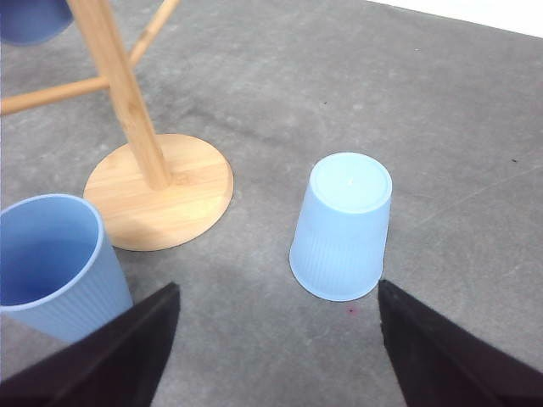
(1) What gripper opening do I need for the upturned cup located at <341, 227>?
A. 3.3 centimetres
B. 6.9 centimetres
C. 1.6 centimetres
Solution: B
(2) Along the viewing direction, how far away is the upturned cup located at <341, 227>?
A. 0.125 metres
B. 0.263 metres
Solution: B
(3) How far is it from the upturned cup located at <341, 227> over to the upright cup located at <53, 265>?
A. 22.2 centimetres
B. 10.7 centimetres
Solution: A
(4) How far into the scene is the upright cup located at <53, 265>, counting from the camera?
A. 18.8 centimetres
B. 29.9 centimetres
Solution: B
